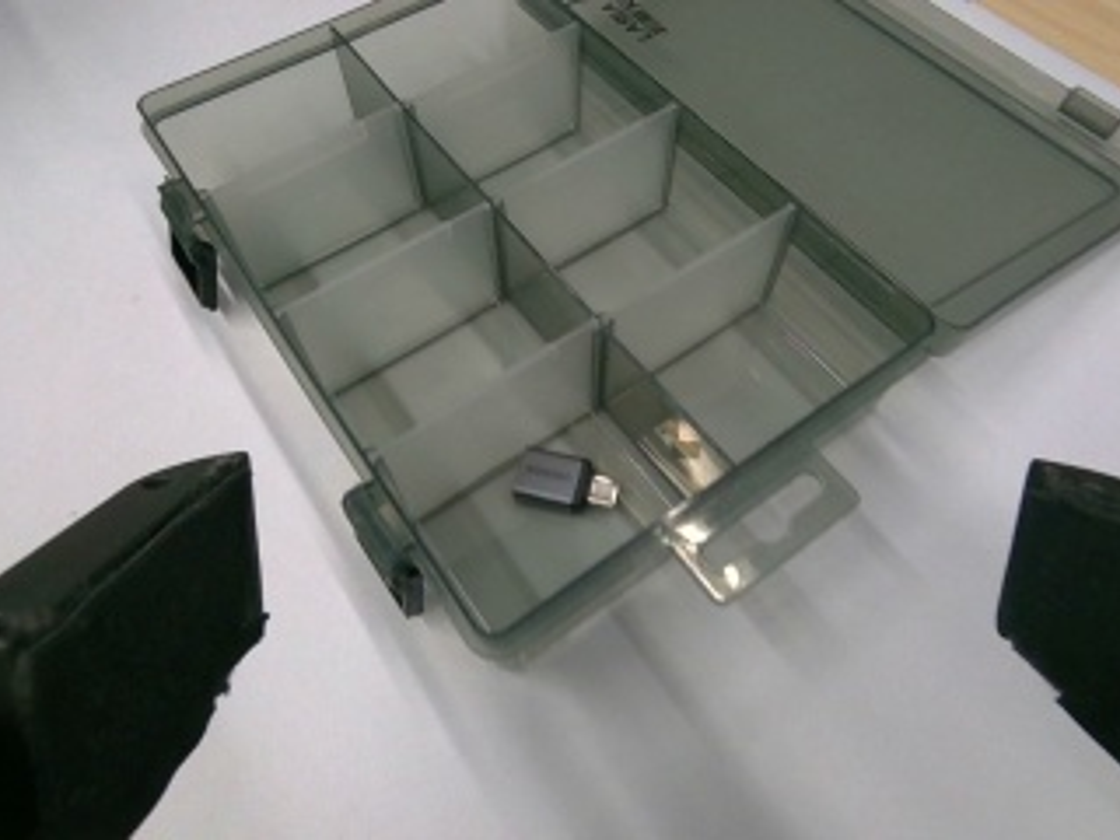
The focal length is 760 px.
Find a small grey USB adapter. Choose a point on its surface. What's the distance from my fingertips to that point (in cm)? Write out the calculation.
Where the fingertips would meet: pixel (611, 478), depth ≈ 11.2 cm
Small grey USB adapter: pixel (561, 481), depth ≈ 19.7 cm
Forward = object depth - fingertip depth = 19.7 - 11.2 = 8.5 cm
Right of the fingertips ≈ -0.6 cm
Down from the fingertips ≈ 0.7 cm
Distance = √(forward² + right² + down²) = √(8.5² + (-0.6)² + 0.7²) = 8.5 cm
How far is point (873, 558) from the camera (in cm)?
19.4
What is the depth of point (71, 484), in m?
0.211
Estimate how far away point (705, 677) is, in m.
0.181
